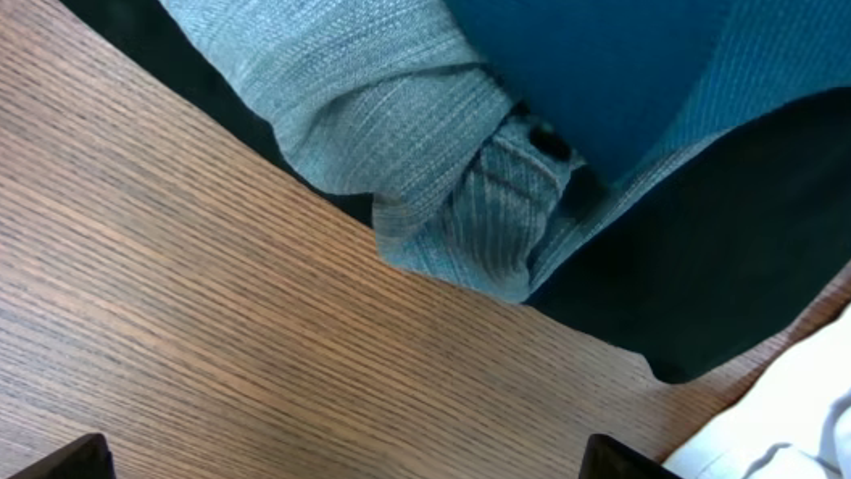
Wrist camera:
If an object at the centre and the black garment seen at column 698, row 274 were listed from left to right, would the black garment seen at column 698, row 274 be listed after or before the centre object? after
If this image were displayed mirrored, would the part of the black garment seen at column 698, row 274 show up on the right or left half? left
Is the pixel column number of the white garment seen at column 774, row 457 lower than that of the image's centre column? no
